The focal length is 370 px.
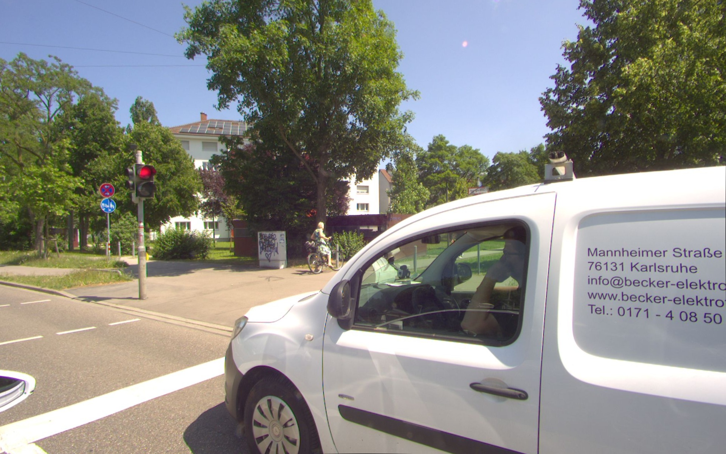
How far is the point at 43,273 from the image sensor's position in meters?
13.7

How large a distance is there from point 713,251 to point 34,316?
31.0 ft

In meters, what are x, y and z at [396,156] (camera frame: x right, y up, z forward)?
(1.67, 3.74, 18.73)

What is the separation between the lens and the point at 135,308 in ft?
25.6

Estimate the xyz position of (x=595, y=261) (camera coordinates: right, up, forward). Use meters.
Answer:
(0.92, -0.11, 1.47)

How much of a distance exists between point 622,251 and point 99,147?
133ft

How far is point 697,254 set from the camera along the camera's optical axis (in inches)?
52.7

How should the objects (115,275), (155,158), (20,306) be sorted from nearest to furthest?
(20,306) < (115,275) < (155,158)

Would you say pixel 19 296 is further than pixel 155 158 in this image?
No

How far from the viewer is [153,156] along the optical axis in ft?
92.8

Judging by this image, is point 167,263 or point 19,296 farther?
point 167,263

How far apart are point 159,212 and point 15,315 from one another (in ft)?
80.4

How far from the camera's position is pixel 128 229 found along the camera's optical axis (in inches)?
1013

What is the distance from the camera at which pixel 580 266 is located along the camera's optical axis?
1463 millimetres

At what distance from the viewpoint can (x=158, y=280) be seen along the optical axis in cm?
1143

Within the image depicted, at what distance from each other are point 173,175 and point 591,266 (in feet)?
108

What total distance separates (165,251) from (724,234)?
842 inches

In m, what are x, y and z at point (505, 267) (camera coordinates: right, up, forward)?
(0.69, -0.16, 1.81)

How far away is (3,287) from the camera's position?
1086 cm

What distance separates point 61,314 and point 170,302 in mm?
1864

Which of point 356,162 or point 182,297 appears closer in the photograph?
point 182,297

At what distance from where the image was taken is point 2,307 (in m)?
7.90

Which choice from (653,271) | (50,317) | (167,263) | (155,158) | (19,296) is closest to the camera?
(653,271)
